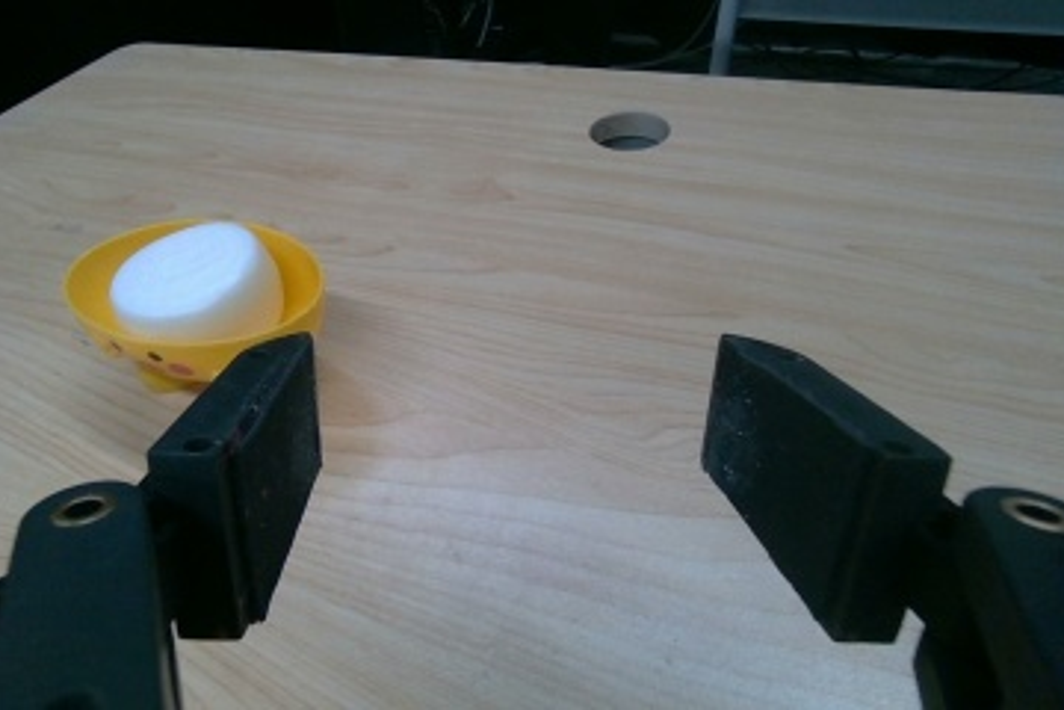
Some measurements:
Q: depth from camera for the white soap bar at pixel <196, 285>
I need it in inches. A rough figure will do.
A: 10 inches.
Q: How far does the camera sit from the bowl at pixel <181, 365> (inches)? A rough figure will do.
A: 10 inches.
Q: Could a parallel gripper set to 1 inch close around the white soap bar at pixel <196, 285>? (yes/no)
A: No.
